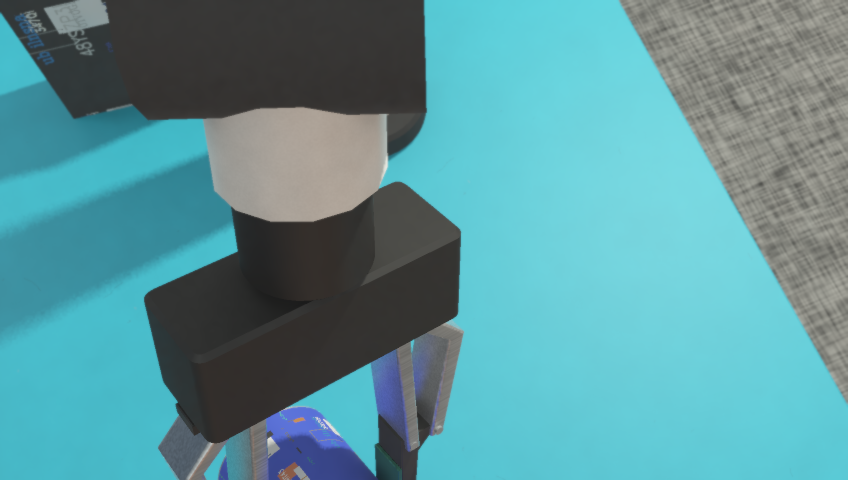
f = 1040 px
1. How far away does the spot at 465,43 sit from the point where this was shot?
about 999mm
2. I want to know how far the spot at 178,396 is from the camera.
about 398mm
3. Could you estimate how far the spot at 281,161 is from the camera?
about 329mm
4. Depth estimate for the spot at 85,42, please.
about 872mm
